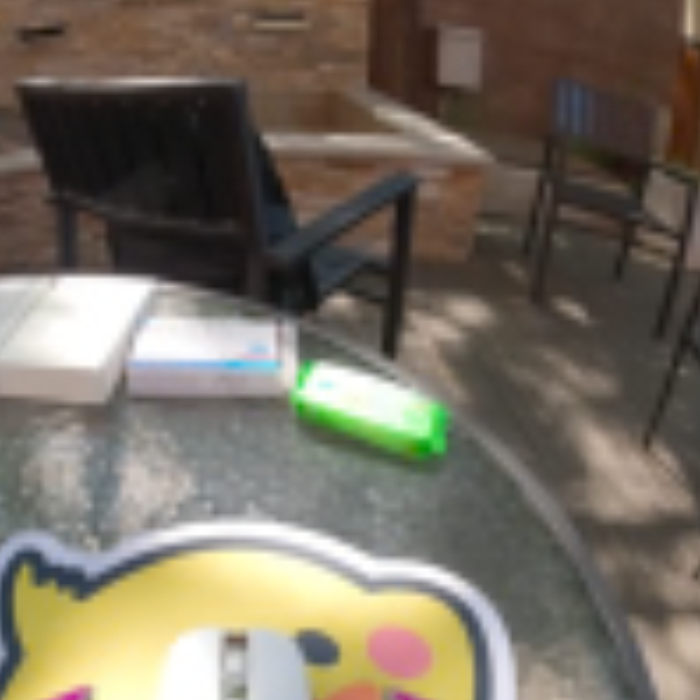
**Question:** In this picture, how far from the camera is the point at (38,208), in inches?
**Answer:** 78.7 inches

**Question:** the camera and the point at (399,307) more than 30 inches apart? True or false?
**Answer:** True

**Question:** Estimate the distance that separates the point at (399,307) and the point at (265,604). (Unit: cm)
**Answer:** 115.9 centimetres

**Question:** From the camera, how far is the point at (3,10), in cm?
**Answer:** 295.7 centimetres

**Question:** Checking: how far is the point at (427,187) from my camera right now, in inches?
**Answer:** 91.5 inches

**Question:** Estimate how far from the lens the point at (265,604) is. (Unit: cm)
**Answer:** 24.7 centimetres

